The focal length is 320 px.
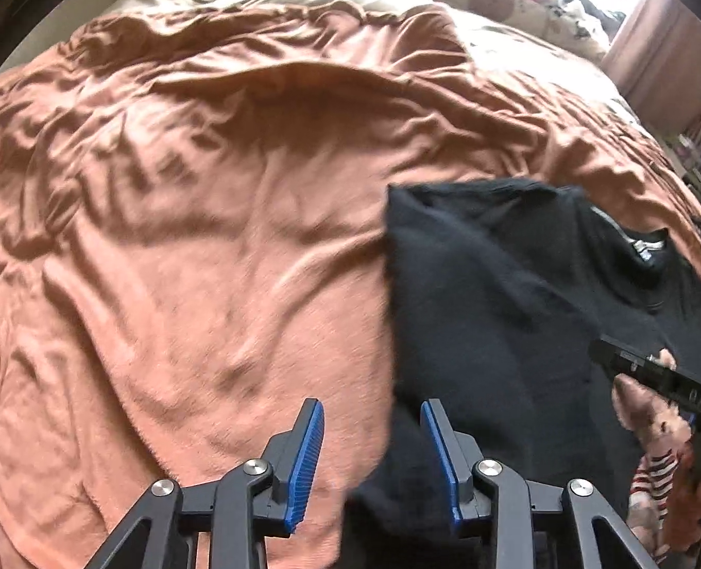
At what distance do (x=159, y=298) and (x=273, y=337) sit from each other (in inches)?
3.17

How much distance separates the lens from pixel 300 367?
16.3 centimetres

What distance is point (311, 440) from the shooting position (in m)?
0.091

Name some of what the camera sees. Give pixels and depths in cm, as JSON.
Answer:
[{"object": "shirt", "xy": [496, 327], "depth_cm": 17.9}, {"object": "brown bedspread", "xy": [186, 251], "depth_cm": 19.2}]

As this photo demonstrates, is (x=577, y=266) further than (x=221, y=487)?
Yes

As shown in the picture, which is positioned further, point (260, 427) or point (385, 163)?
point (385, 163)

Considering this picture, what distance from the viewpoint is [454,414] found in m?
0.147

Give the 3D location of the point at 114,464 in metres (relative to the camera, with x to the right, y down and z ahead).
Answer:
(-0.134, 0.093, 0.117)

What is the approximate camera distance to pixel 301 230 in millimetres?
205

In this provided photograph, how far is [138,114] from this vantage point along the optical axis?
229 millimetres

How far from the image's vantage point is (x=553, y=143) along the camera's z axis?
0.246 meters

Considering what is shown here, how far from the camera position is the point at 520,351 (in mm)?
174

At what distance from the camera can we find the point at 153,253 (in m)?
0.188

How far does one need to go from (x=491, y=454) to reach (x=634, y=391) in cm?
16.5

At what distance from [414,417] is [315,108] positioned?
0.246 m

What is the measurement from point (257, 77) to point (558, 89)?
54.4cm

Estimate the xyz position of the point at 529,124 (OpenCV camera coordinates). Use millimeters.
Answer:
(180, -174, 261)
